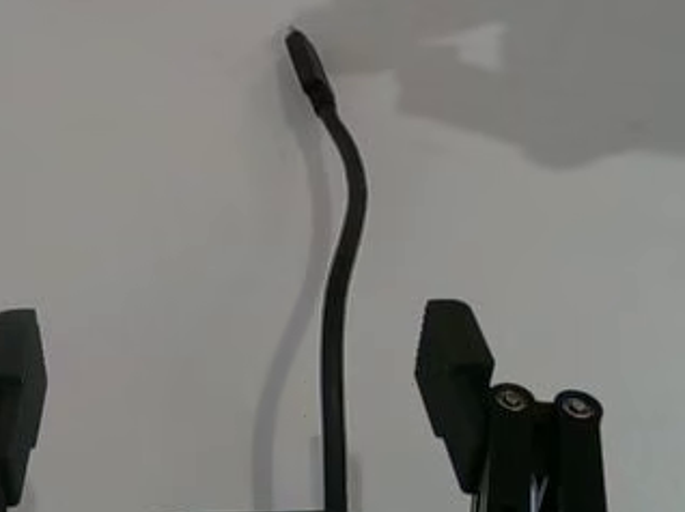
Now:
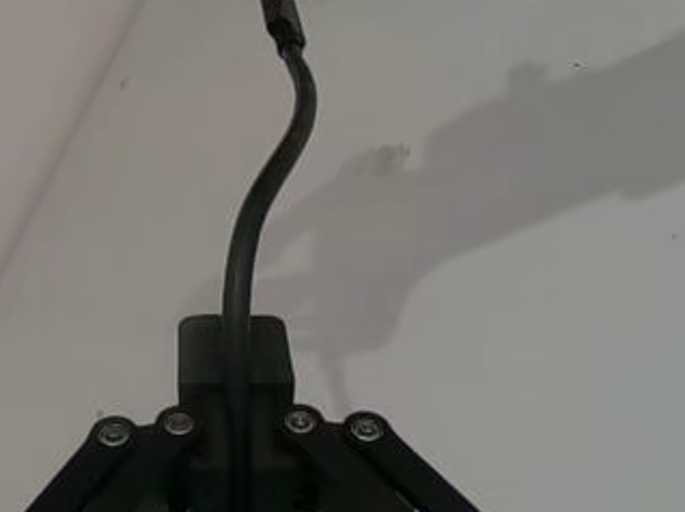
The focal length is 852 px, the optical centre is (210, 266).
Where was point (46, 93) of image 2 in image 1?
out of view
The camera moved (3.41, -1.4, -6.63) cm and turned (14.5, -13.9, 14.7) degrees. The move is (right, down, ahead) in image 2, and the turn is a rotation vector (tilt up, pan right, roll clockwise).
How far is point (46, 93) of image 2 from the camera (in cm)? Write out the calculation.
Match in image 1: out of view, so can't triangulate
Estimated depth: about 46.4 cm
